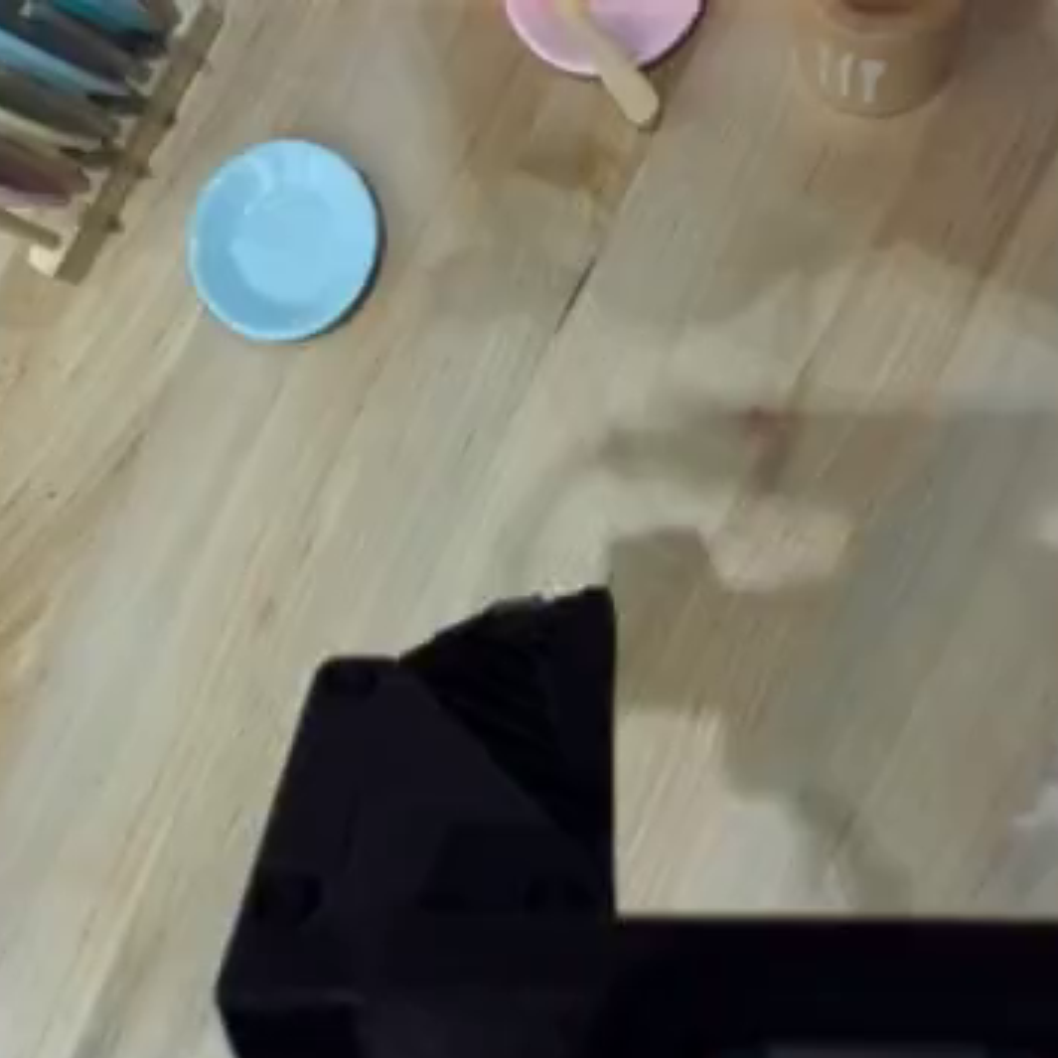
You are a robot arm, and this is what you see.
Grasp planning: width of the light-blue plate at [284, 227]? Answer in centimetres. 7.9 centimetres
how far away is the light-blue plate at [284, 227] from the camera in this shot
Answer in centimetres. 43.1 centimetres
